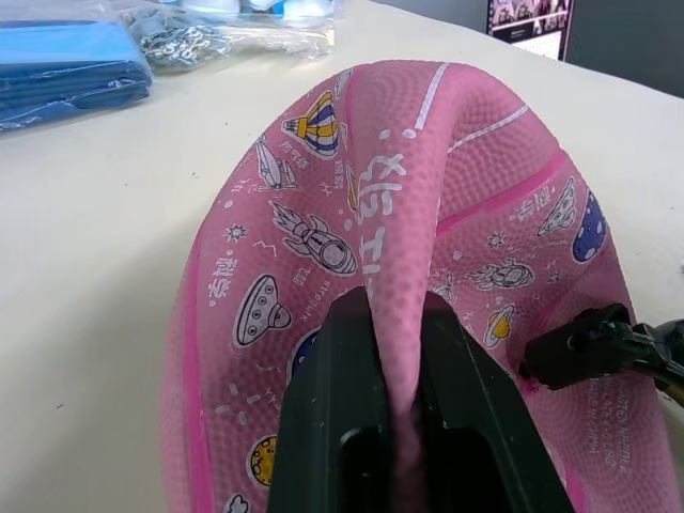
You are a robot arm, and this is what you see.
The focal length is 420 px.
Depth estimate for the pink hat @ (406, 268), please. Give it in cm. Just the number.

6.5

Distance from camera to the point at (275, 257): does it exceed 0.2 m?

No

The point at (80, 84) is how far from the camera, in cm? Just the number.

36.1

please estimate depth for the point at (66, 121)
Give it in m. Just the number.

0.355

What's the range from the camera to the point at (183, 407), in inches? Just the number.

3.4

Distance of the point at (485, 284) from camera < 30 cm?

Yes

